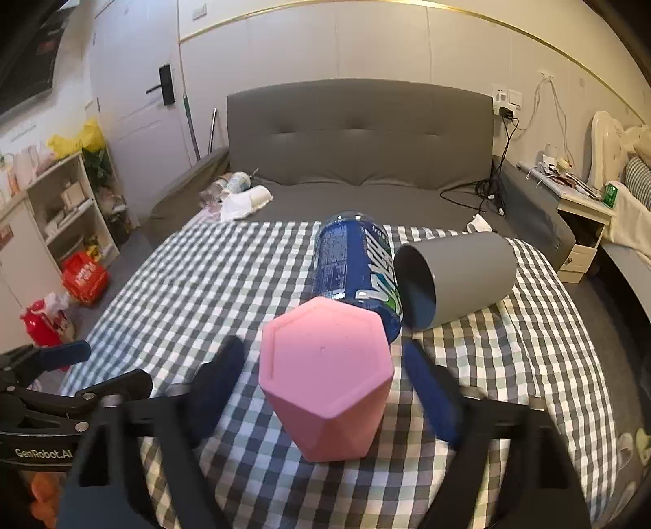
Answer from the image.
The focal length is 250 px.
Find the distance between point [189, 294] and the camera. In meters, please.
Maybe 0.252 m.
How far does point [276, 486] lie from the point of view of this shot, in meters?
Roughly 0.114 m.
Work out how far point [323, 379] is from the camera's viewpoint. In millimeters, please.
80 mm.
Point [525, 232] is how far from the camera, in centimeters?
Its depth is about 63.9 cm.
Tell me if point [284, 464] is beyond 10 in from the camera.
no
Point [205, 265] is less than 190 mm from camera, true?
no
